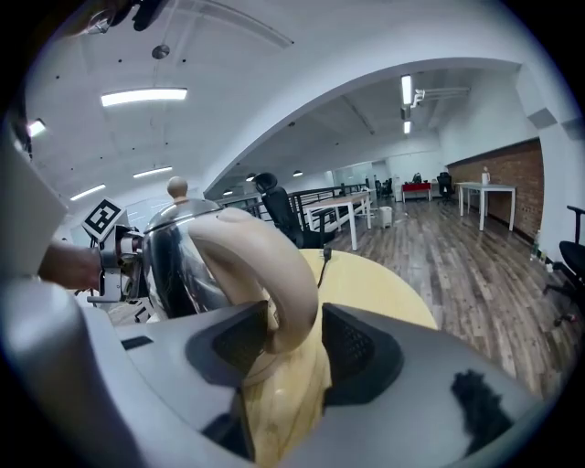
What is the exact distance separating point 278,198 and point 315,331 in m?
1.081

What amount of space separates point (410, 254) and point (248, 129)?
342.7cm

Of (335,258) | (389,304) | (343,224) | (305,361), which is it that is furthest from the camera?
(343,224)

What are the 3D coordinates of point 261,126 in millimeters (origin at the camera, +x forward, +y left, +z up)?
(2013, 554, 1878)

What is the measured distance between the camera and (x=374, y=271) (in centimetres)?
28.4

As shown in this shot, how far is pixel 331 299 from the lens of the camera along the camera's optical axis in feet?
0.775

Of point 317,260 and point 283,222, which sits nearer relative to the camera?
point 317,260

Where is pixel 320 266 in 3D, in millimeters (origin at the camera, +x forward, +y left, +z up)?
(356, -70, -84)

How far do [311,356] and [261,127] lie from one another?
281.7 centimetres

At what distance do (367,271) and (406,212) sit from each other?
4.240 m

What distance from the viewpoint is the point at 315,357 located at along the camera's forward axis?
0.138 m

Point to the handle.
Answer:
(266, 266)

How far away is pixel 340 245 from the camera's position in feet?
7.432

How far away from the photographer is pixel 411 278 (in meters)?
1.059

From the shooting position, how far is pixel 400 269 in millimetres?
1245

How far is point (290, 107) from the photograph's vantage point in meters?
1.568

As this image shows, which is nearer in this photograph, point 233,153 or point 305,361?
point 305,361

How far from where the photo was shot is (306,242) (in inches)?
49.62
